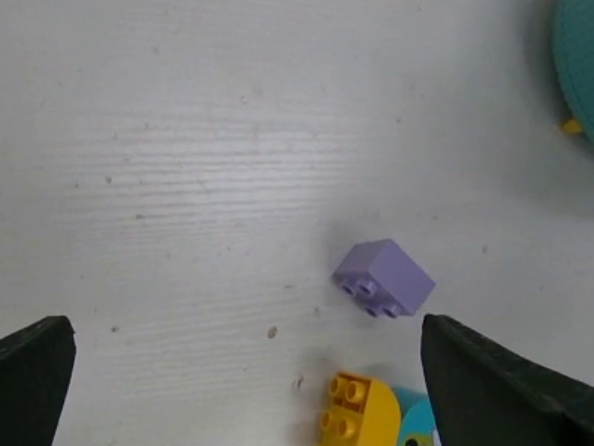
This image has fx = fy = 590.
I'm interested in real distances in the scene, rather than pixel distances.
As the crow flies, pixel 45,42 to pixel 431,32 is 0.196 meters.
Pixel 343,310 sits 0.282 meters from the camera.
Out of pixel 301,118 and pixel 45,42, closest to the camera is pixel 45,42.
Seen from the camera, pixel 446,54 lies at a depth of 0.326 meters.
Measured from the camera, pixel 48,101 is 0.240 meters away.
